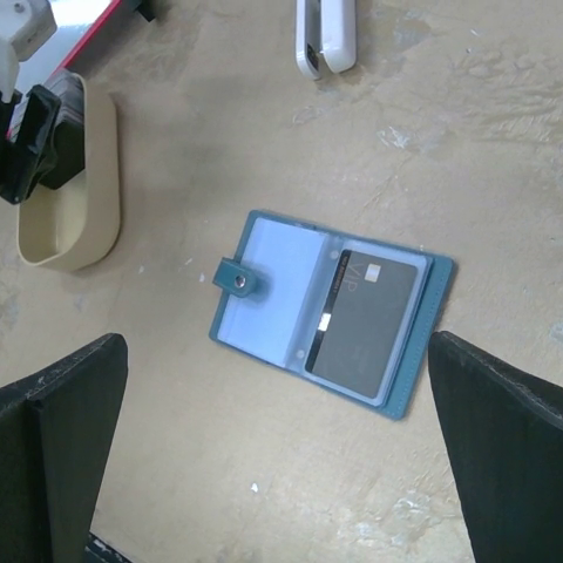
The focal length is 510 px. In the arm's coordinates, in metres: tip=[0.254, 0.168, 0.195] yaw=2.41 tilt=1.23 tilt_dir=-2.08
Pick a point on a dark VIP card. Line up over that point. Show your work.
Dark VIP card: at (373, 280)
Spot straight below the gripper: (440, 386)
Error right in the picture ≈ -0.034 m
Error up in the picture ≈ 0.066 m
Picture right, in the arm's axes = (cos(yaw), sin(yaw)) = (cos(2.41), sin(2.41)) = (-0.744, 0.668)
Picture up, in the arm's axes = (-sin(yaw), cos(yaw)) = (-0.668, -0.744)
Move = error right × picture right + error up × picture up = -0.034 × (-0.744, 0.668) + 0.066 × (-0.668, -0.744) = (-0.019, -0.072) m
Target = tip + move = (0.254, 0.168) + (-0.019, -0.072) = (0.235, 0.096) m
Length of the move = √((-0.019)² + (-0.072)²) = 0.074 m
Lined up already (within 0.02 m)? 0.074 ≥ 0.02, so no
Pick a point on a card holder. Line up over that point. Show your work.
Card holder: at (332, 298)
Spot straight below the gripper: (440, 386)
Error right in the picture ≈ -0.063 m
Error up in the picture ≈ 0.059 m
Picture right, in the arm's axes = (cos(yaw), sin(yaw)) = (cos(2.41), sin(2.41)) = (-0.744, 0.668)
Picture up, in the arm's axes = (-sin(yaw), cos(yaw)) = (-0.668, -0.744)
Move = error right × picture right + error up × picture up = -0.063 × (-0.744, 0.668) + 0.059 × (-0.668, -0.744) = (0.007, -0.086) m
Target = tip + move = (0.254, 0.168) + (0.007, -0.086) = (0.261, 0.082) m
Length of the move = √(0.007² + (-0.086)²) = 0.086 m
Lined up already (within 0.02 m)? 0.086 ≥ 0.02, so no
